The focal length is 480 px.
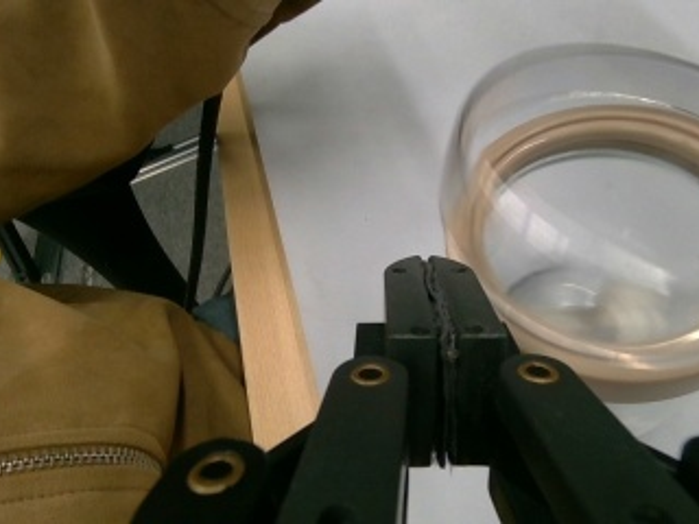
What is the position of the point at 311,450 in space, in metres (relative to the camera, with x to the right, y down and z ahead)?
(-0.004, 0.022, 0.055)

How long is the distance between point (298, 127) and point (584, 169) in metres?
0.17

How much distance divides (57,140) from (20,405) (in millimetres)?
134

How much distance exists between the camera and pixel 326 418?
6.1 cm

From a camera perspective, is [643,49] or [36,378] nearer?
[36,378]

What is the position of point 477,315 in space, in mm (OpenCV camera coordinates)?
(22, 9, 80)

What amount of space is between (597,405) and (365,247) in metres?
0.18

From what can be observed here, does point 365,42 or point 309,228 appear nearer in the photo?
point 309,228

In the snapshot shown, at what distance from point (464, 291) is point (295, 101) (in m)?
0.25

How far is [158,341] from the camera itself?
0.897 feet

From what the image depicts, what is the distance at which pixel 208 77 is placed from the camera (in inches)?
9.61

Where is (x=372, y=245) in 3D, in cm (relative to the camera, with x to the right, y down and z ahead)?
(1.2, -0.8, 23.9)

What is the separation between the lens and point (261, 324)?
0.785ft

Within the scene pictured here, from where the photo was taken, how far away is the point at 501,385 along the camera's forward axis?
0.07 m

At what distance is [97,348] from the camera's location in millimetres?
242

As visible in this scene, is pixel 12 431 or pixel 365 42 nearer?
pixel 12 431

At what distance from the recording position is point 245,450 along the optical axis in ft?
0.19

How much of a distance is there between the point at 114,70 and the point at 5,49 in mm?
46

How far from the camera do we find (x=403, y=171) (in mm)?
257

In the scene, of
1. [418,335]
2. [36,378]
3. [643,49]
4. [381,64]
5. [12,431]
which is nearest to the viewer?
[418,335]

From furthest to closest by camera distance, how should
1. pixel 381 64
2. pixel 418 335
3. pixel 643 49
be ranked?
1. pixel 381 64
2. pixel 643 49
3. pixel 418 335

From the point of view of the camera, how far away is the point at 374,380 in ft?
0.23

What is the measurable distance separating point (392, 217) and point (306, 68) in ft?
0.47
